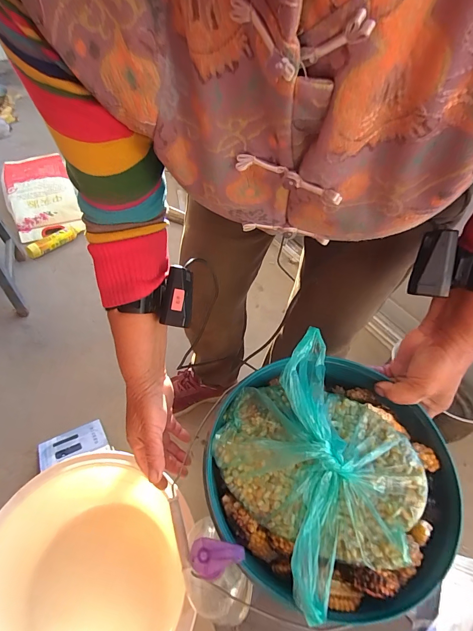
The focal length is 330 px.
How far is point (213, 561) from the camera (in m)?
0.319
